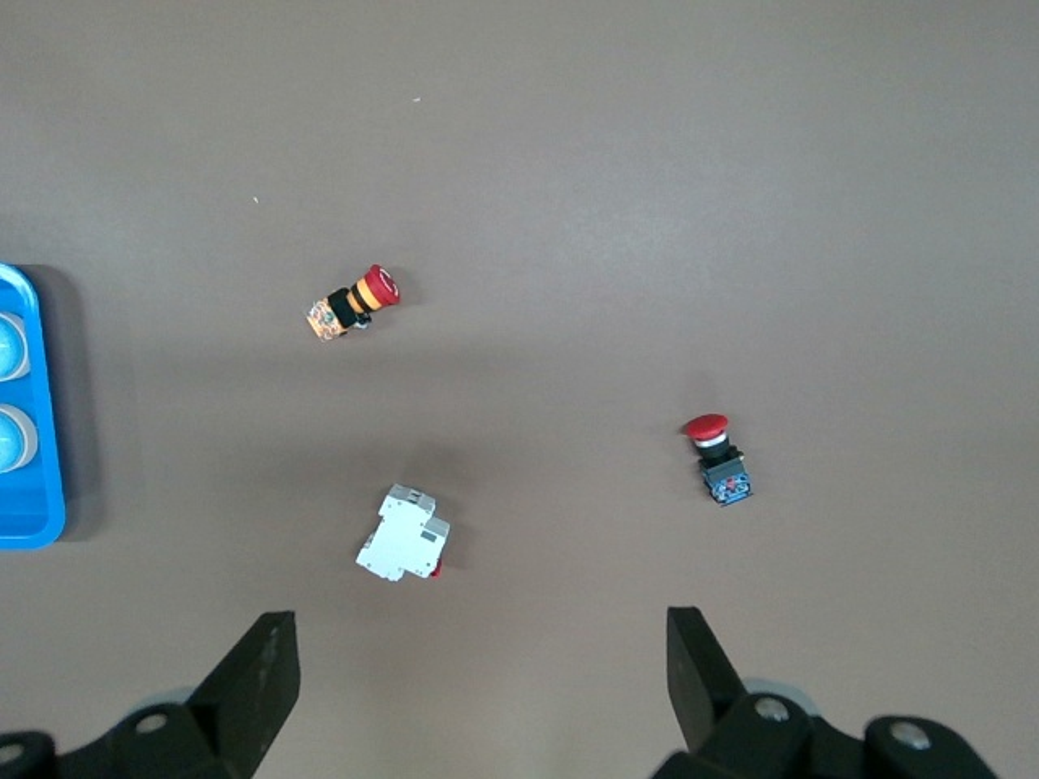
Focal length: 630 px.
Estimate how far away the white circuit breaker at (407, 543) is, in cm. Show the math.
True size: about 8.5 cm
Edges: (390, 580), (430, 495)
Size in pixels = sqrt((430 - 390)^2 + (580 - 495)^2) = 94 px
Depth = focal length * true size / size in pixels = 630 * 8.5 / 94 = 57.0 cm
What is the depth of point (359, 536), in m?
0.603
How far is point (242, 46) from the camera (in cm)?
53.1
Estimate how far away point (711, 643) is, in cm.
12.9
